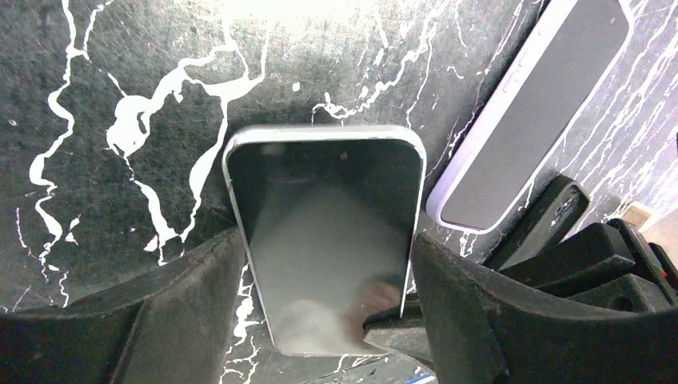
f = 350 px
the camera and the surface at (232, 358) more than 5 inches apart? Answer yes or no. Yes
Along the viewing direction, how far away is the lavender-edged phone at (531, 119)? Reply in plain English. 7.8 inches or so.
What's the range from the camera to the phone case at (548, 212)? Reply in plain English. Somewhere near 11.2 inches.
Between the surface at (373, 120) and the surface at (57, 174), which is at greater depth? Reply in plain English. The surface at (373, 120), by depth.
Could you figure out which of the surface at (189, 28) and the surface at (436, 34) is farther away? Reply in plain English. The surface at (436, 34) is more distant.
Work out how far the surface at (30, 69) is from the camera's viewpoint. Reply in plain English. Around 3.6 inches.
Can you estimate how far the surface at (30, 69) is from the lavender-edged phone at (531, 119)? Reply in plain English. approx 8.7 inches
